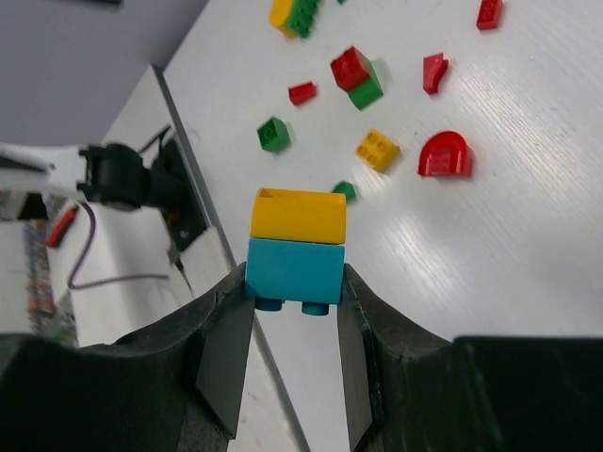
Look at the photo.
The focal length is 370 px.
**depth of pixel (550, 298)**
285 mm.

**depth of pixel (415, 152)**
368 mm.

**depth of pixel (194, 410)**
72 mm.

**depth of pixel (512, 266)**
304 mm.

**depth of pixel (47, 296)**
1922 mm.

